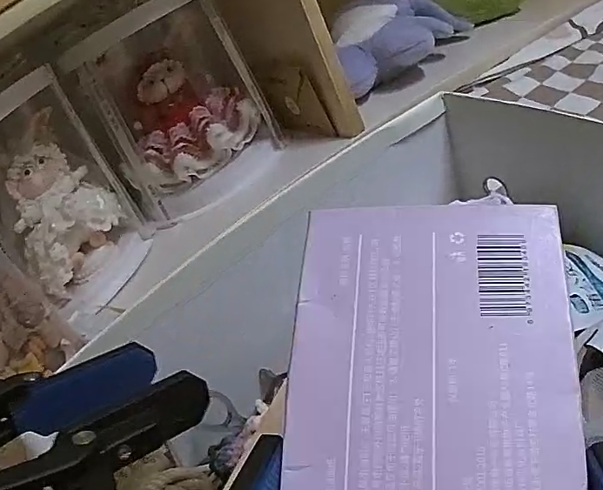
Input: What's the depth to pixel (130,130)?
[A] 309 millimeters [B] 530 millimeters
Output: B
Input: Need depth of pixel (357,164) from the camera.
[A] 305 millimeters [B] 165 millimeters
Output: A
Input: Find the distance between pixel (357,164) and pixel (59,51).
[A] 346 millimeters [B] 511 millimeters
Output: A
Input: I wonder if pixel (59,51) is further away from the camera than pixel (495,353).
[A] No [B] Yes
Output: B
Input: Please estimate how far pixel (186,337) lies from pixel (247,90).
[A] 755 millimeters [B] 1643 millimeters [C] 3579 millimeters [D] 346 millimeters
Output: D
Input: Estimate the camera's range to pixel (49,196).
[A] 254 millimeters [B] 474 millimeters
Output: B
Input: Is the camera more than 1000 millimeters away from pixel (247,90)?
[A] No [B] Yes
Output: A
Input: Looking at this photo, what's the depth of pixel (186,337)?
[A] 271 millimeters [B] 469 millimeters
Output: A
